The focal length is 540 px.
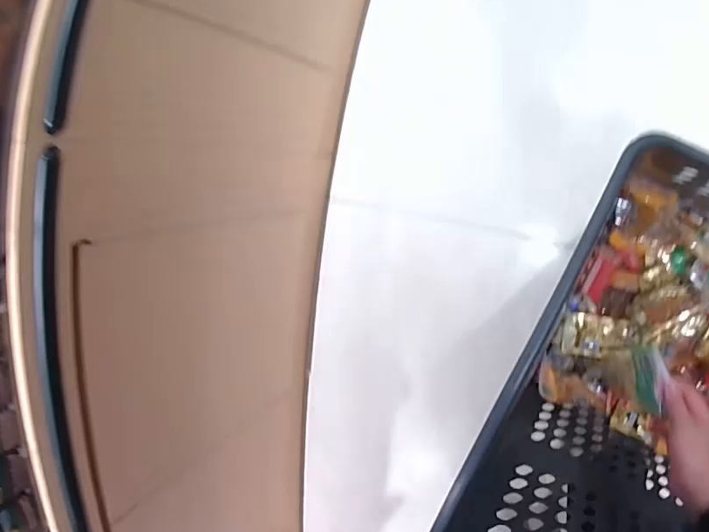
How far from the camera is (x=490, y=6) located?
0.898 m

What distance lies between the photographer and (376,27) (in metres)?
1.000

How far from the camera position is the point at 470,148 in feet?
3.069

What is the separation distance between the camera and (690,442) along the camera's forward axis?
1.332ft

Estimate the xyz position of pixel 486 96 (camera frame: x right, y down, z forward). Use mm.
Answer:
(219, -309, 916)

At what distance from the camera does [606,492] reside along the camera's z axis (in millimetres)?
568

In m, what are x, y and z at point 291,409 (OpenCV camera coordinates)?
(-0.140, 0.292, 1.100)

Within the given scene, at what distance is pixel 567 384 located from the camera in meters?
0.774

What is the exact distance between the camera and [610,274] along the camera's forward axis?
75.3 cm

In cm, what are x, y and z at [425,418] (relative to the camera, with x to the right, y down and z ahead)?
(13.6, 29.9, 102.2)

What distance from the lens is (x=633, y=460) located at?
655 millimetres

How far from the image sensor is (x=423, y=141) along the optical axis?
97.4cm
